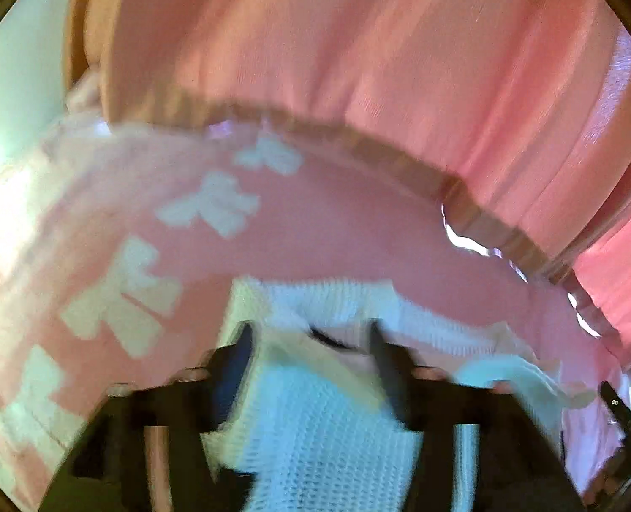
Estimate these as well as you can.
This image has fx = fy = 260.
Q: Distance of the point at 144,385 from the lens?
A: 14.2 centimetres
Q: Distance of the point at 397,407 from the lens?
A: 7.8 centimetres
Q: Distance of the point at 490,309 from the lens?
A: 32.6 centimetres
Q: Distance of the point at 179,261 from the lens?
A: 22.0 centimetres
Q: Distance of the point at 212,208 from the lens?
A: 27.6 centimetres
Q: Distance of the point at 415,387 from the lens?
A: 7.4 centimetres
